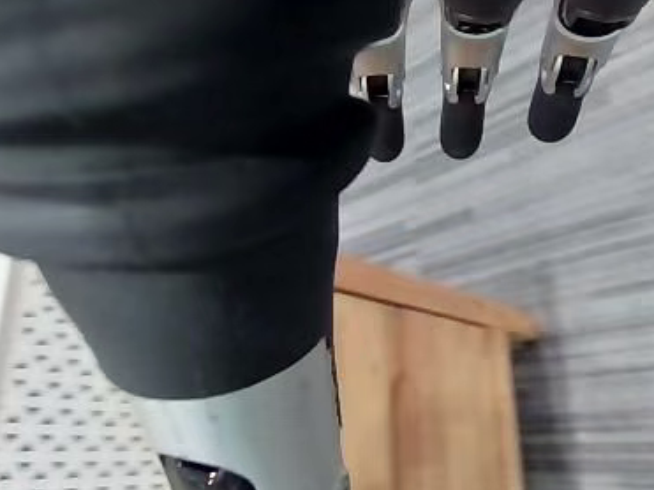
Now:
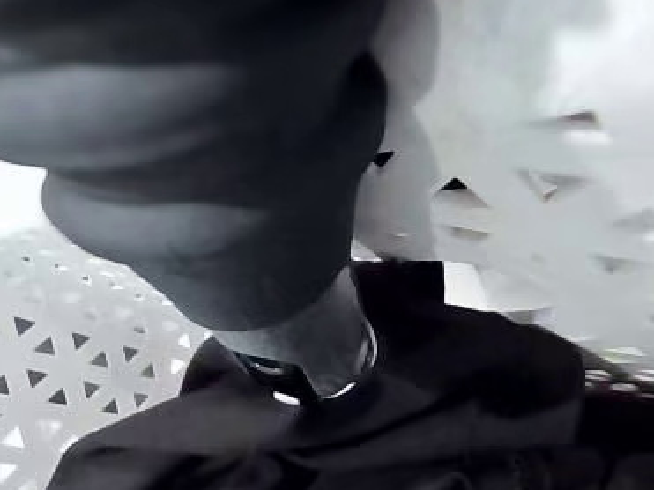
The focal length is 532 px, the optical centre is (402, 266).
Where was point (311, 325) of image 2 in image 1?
on the gripper
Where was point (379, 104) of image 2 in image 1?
on the gripper
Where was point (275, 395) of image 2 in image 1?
on the gripper
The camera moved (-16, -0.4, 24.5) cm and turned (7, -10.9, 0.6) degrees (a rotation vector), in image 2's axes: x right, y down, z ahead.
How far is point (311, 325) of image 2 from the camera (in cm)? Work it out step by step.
Same point in image 1: it moves with the camera, so can't triangulate
Depth ~ 8.7 cm
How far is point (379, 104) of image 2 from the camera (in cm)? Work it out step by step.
Same point in image 1: it moves with the camera, so can't triangulate
Depth ~ 6.7 cm
